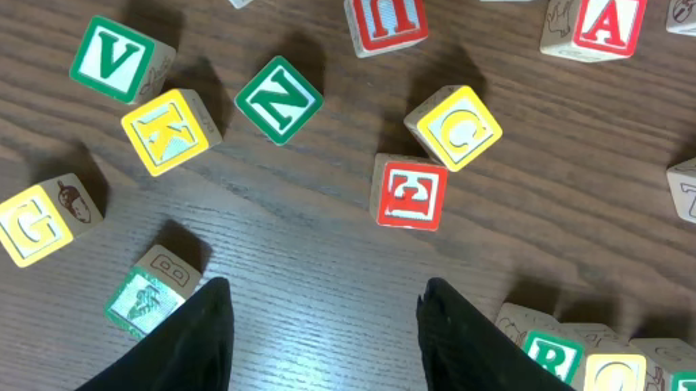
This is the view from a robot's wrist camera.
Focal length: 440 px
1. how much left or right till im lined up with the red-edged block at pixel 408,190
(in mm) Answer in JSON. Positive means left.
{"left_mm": -39}
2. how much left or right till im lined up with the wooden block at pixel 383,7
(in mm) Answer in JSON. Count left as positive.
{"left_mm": -27}
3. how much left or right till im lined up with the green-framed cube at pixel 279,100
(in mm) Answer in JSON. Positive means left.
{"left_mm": 18}
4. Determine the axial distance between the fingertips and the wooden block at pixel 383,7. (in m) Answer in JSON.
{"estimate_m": 0.128}
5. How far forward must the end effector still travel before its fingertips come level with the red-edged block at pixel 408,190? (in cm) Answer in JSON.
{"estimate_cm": 10.1}
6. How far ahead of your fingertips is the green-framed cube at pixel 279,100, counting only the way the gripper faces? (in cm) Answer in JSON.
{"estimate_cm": 11.2}
